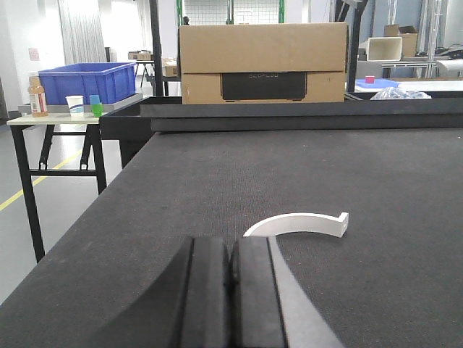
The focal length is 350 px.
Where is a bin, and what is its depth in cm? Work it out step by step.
Location: (90, 80)
Edge pixels: (42, 84), (135, 83)
Span in the image = sqrt((135 - 42)^2 + (84 - 83)^2) = 93 px
Actual span: about 46.3 cm
Distance from the camera = focal length * actual span / span in the image = 350 * 46.3 / 93 = 174.2 cm
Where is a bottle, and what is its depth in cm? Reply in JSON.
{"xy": [36, 95], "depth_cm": 163.8}
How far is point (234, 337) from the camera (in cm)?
7.1
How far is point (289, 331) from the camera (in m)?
0.071
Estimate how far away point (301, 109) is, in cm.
102.9
